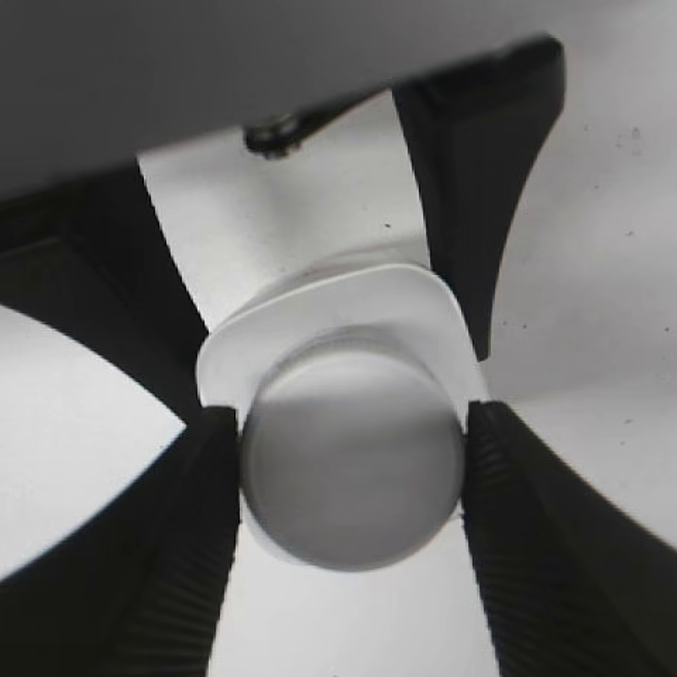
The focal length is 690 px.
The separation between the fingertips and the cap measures 0.4 cm.
